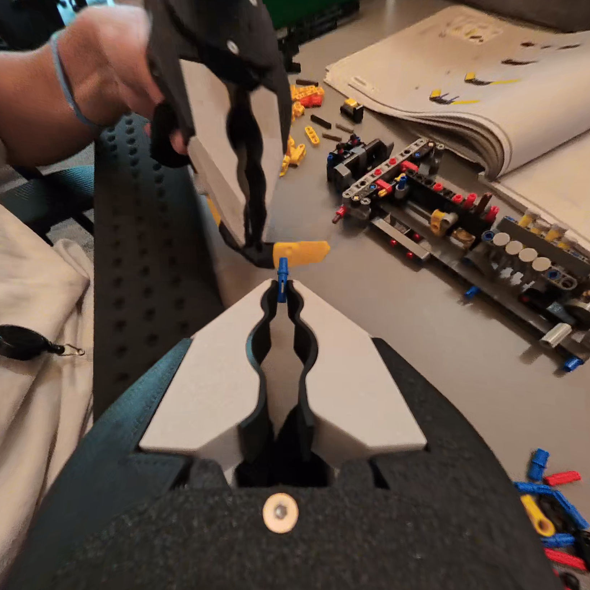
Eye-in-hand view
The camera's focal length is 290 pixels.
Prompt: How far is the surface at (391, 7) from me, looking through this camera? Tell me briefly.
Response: The estimated depth of the surface at (391, 7) from the camera is 0.437 m.

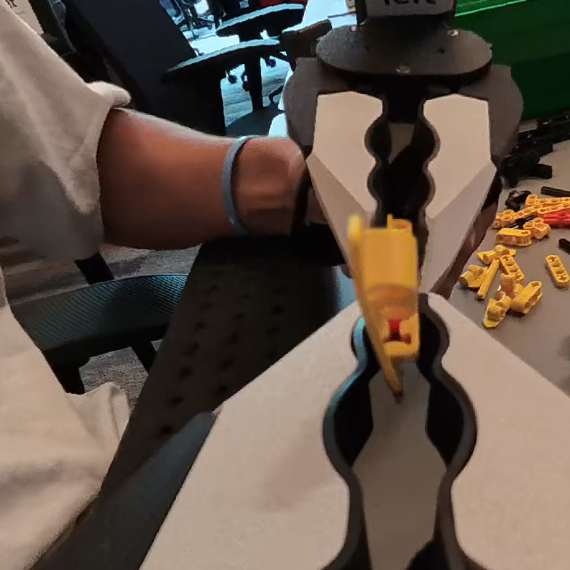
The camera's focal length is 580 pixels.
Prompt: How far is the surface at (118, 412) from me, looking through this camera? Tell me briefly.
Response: The estimated depth of the surface at (118, 412) from the camera is 0.371 m.

